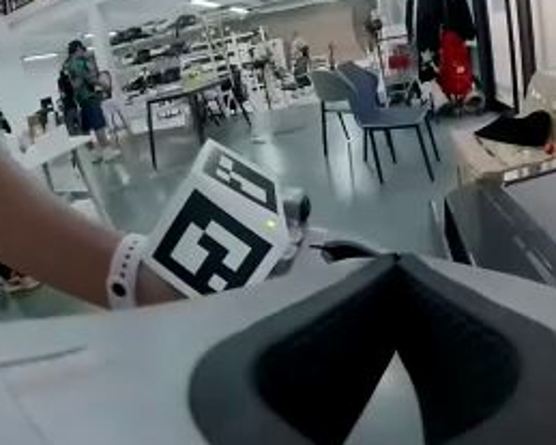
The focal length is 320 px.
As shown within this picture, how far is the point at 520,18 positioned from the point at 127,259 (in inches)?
95.16

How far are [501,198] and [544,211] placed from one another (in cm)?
4.0

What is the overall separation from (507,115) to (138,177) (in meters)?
3.710

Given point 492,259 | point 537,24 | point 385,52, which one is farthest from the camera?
point 385,52

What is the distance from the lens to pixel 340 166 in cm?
250.7

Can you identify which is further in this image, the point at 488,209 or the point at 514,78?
the point at 514,78

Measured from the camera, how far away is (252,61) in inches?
177.39

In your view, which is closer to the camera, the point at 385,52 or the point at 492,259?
the point at 492,259

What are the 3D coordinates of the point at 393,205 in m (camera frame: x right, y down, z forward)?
(0.654, -0.077, 1.831)

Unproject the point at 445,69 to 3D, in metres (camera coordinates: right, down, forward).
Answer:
(1.404, -1.269, 2.317)

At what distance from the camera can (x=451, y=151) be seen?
81.49 inches

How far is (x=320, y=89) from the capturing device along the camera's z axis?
7.553 feet

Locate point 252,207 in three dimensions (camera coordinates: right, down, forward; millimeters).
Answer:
(-14, -8, 189)

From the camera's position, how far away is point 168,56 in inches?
188.06

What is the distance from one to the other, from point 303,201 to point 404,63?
3.316 meters

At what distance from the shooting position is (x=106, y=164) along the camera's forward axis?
452.2 centimetres

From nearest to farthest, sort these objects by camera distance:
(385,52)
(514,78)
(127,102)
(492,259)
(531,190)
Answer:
(492,259), (531,190), (514,78), (385,52), (127,102)

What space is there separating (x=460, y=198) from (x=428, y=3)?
2.844 metres

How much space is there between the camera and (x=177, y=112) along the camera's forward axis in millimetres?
4985

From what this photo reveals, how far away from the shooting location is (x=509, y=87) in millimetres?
1995

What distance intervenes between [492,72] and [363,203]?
5.906ft

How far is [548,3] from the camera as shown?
1.119 m

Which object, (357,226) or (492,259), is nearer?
(492,259)
